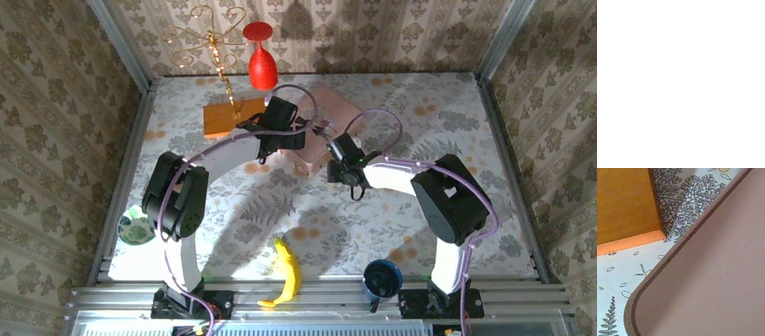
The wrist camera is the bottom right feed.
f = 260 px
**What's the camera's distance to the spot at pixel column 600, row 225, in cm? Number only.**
19.4

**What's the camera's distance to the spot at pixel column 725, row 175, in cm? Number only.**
20.9

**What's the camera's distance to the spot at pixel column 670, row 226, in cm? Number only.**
20.4

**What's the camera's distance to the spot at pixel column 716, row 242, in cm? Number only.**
10.5

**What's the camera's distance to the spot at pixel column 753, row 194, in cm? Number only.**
11.0

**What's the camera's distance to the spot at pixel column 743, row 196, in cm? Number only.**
11.1

